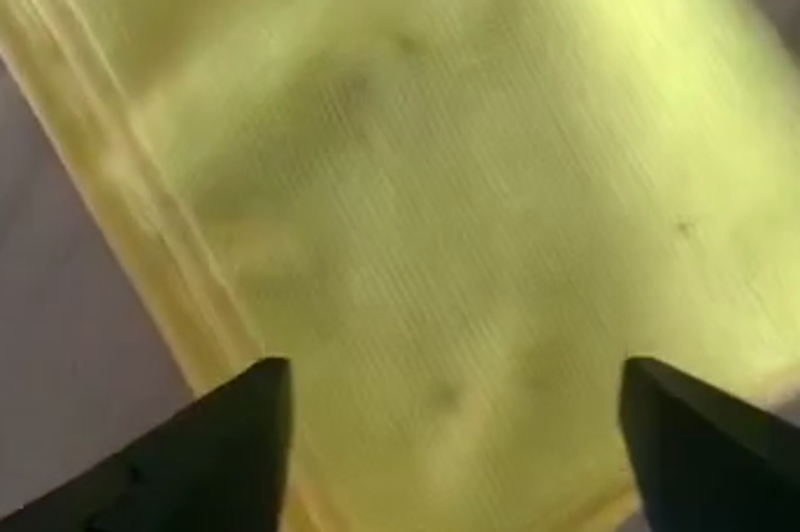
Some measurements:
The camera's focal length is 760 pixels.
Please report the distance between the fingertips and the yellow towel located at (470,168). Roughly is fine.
8 cm
